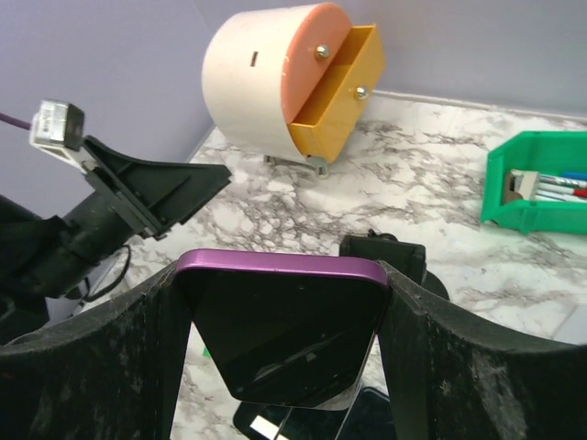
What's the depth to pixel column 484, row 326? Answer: Pixel column 484, row 326 lies at roughly 0.078 meters from the camera.
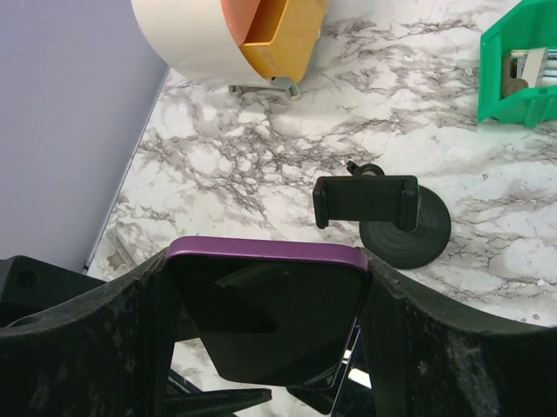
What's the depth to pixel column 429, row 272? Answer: Pixel column 429, row 272 lies at roughly 0.418 meters from the camera.
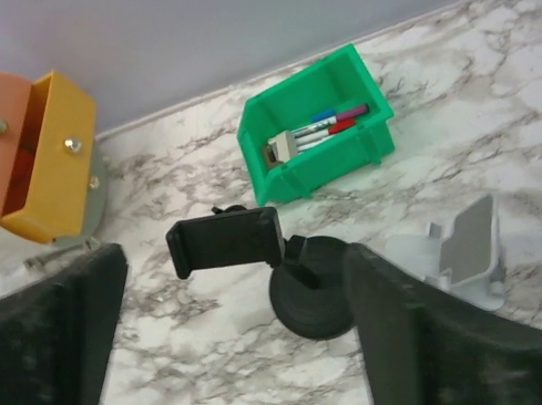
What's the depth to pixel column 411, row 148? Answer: Pixel column 411, row 148 lies at roughly 0.504 meters from the camera.
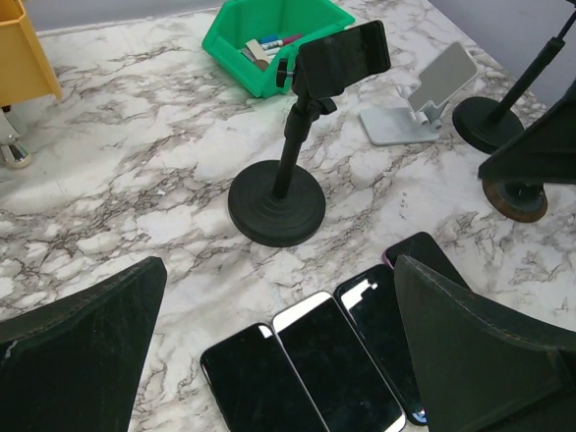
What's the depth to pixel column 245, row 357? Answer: Pixel column 245, row 357 lies at roughly 0.349 meters from the camera.
